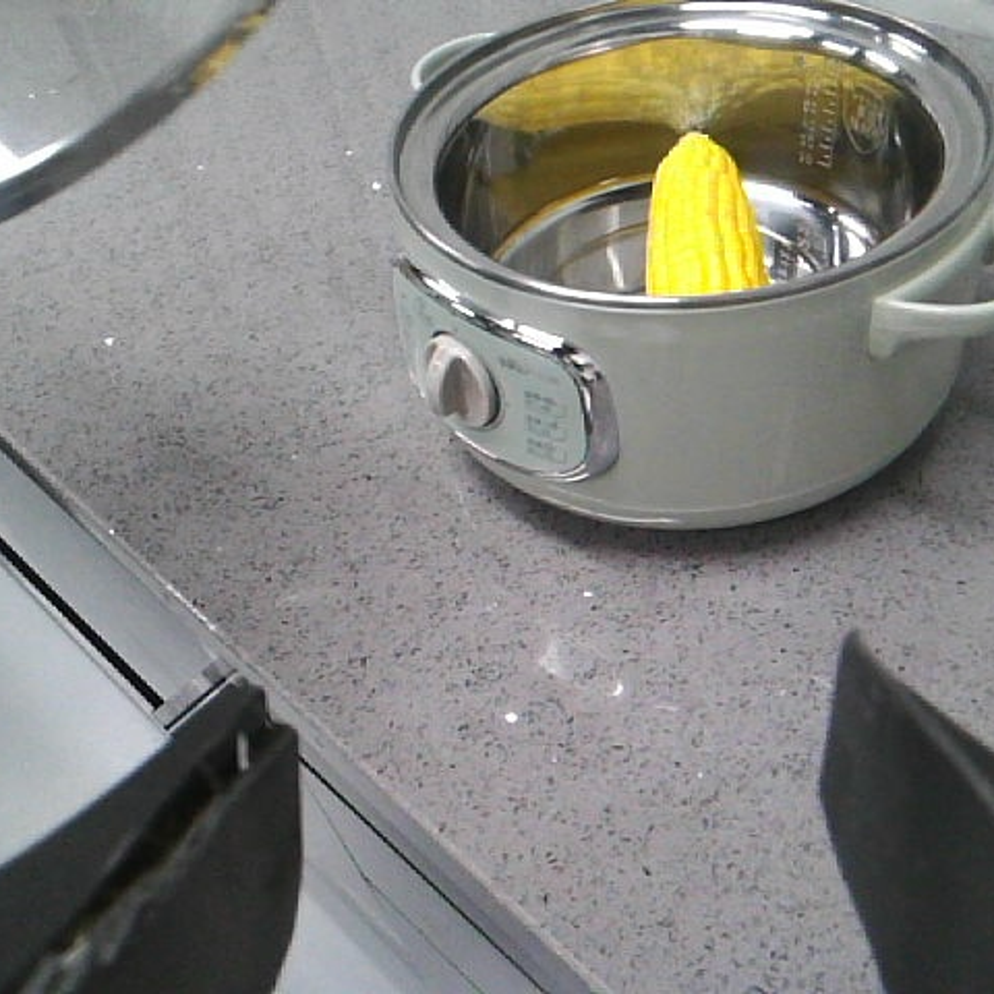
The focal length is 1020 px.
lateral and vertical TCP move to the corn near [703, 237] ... right by 6 centimetres, then up by 1 centimetre
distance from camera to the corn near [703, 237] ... 42 centimetres
